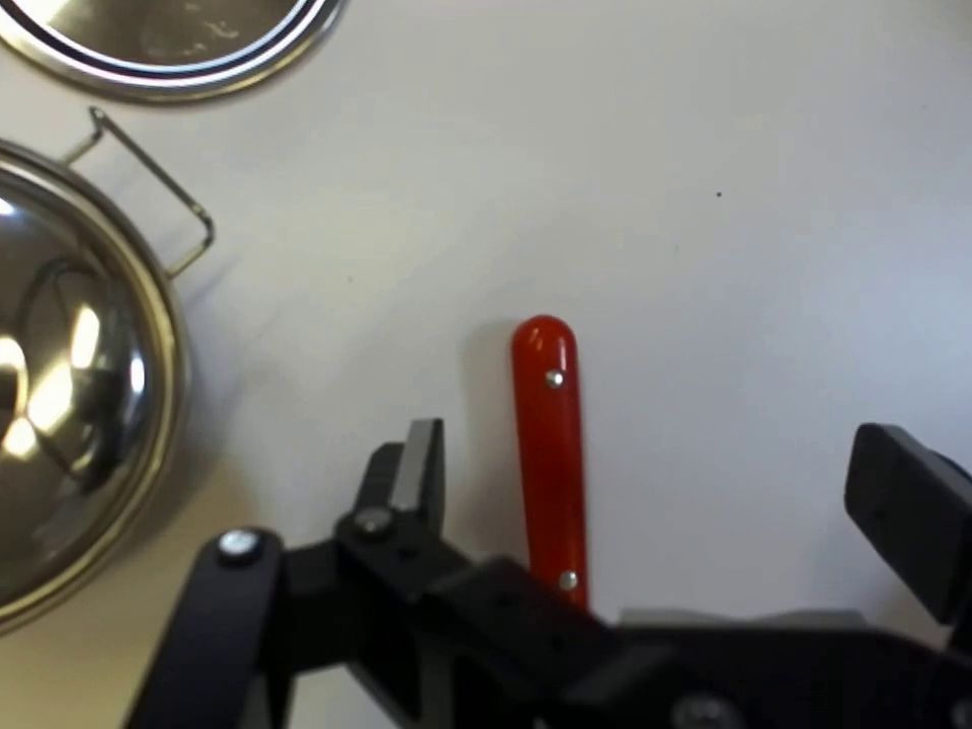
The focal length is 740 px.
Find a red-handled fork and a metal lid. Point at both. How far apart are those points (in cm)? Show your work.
Red-handled fork: at (550, 447), depth ≈ 19.6 cm
Metal lid: at (160, 51), depth ≈ 19.4 cm
Gap in the image plane ≈ 14.5 cm
Depth gap = 19.6 − 19.4 = 0.2 cm
Distance = √(gap in the image plane² + depth gap²) = √(14.5² + 0.2²) = 14.5 cm
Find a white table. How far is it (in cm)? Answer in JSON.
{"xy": [716, 305], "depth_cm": 21.7}
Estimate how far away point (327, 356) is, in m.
0.20
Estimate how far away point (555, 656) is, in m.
0.08
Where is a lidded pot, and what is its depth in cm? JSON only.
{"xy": [8, 395], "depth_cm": 14.9}
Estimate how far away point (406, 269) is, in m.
0.20
